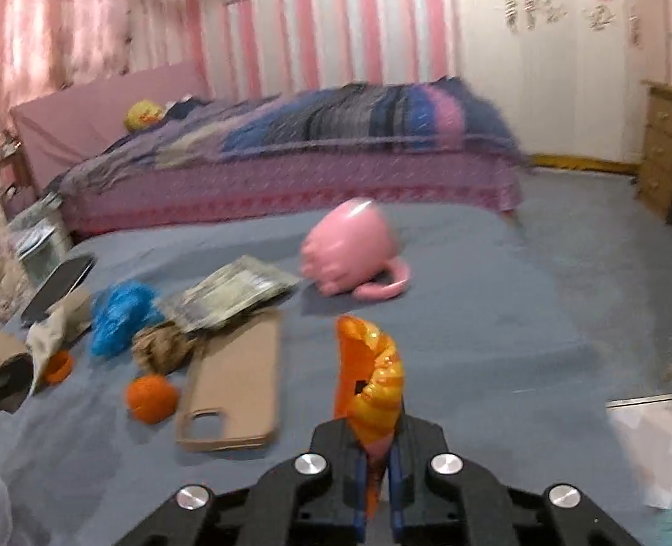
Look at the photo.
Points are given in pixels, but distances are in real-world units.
The point at 480,59 lies at a distance from the point at 467,196 of about 1.5 m.
The point at 575,28 has a depth from the camera of 1.7 m.
Of the point at 311,486 and the point at 480,59, nearest the camera position is the point at 311,486.
